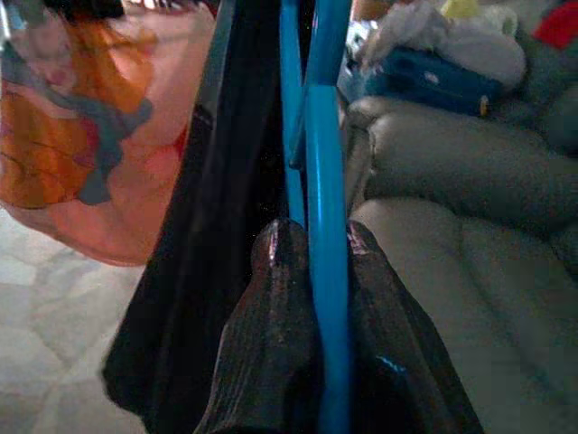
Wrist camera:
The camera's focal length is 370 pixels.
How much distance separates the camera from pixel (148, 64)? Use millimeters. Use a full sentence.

The depth of pixel (148, 64) is 649 mm.

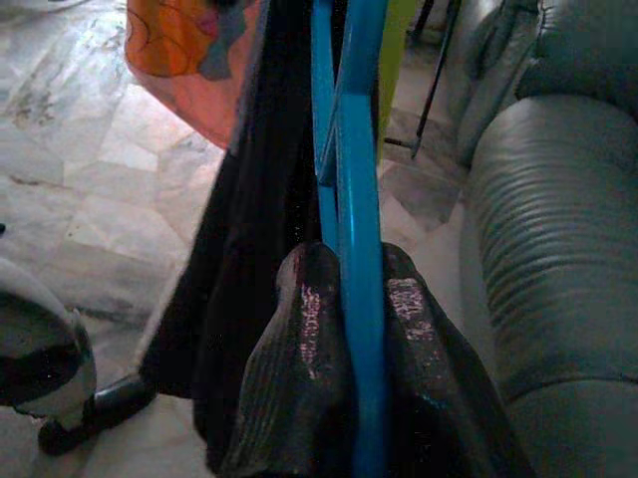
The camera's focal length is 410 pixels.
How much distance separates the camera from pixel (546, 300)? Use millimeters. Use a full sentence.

The depth of pixel (546, 300) is 465 mm.

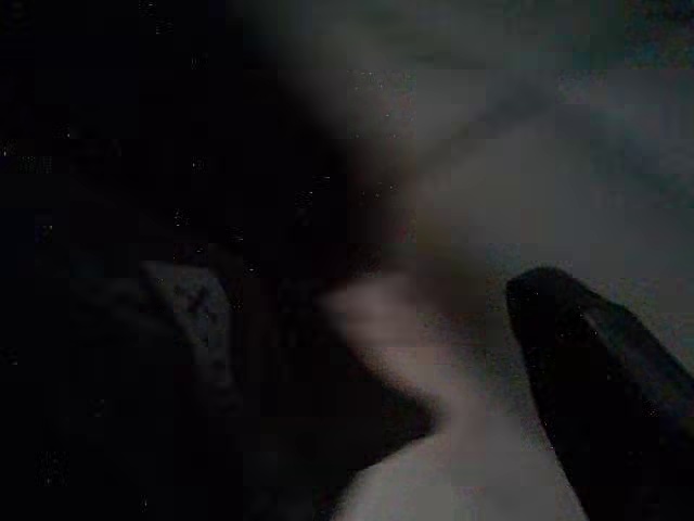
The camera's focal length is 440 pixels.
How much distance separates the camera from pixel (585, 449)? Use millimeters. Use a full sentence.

The depth of pixel (585, 449) is 70 mm.

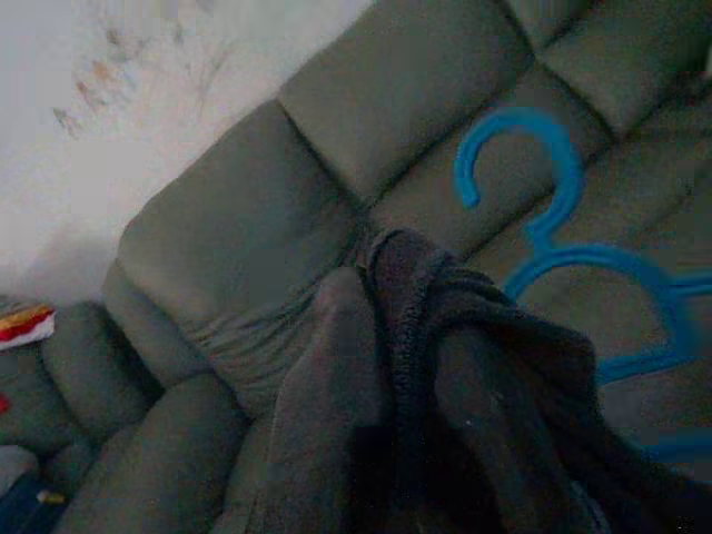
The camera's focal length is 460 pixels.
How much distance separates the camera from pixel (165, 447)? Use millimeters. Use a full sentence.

The depth of pixel (165, 447) is 876 mm.

